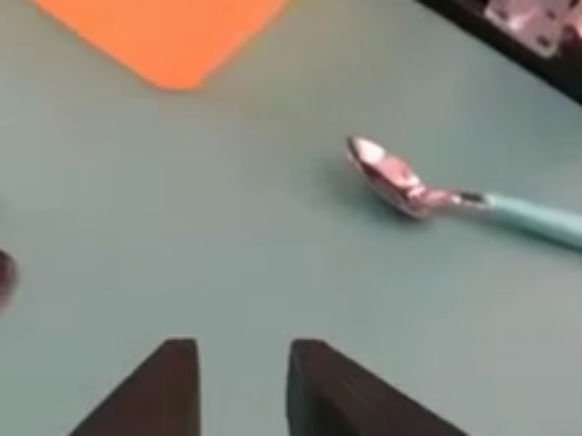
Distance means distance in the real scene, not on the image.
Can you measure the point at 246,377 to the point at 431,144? around 0.206 metres
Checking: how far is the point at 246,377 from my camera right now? around 0.283 metres
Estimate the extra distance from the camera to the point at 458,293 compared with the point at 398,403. around 0.285 metres
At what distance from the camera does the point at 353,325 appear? around 0.327 metres
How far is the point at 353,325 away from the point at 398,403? around 0.241 metres
